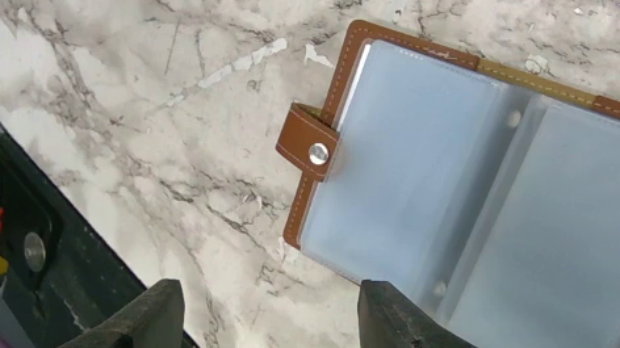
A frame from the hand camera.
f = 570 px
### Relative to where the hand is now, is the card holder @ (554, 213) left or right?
Right.

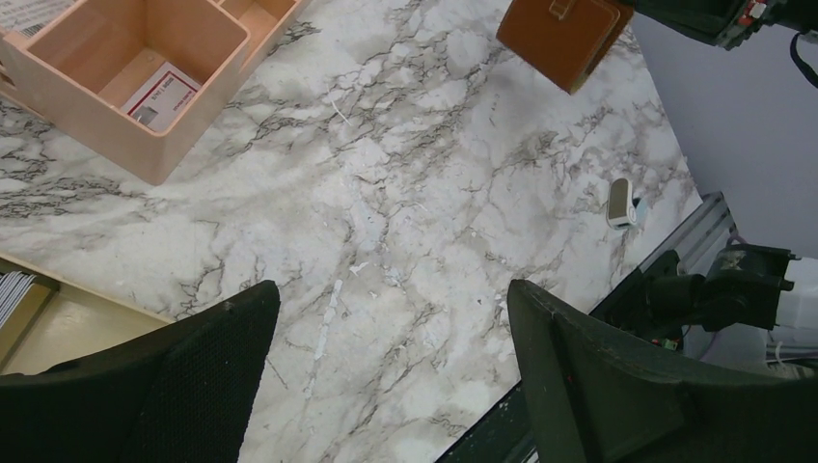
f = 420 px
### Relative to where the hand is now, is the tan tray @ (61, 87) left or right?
Left.

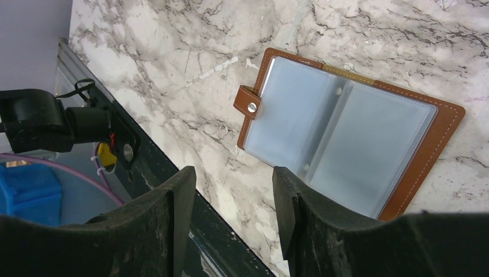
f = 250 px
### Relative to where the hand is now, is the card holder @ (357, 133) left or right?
Right.

